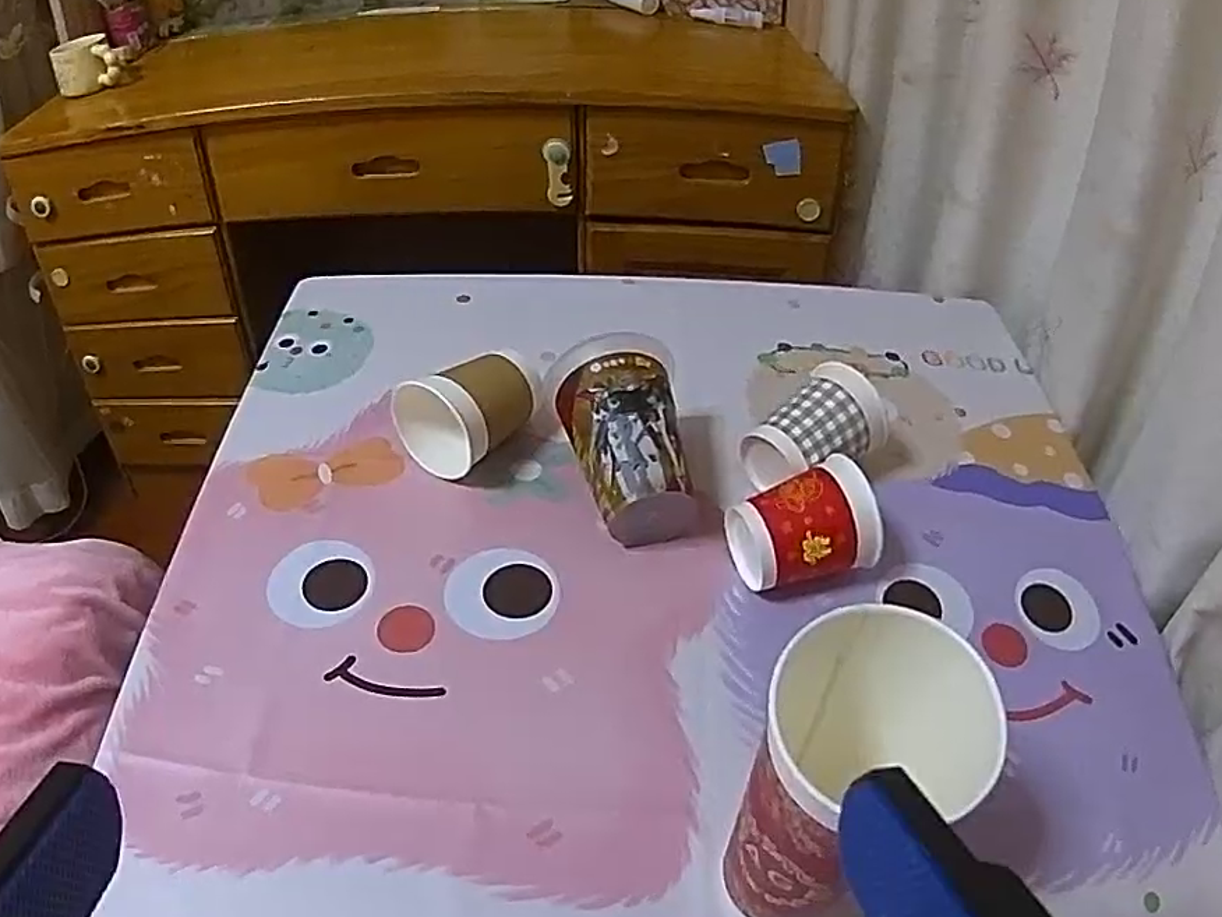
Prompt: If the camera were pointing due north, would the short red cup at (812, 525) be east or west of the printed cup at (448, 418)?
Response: East.

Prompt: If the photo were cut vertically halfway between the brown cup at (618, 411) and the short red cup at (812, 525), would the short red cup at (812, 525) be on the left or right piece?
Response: Right.

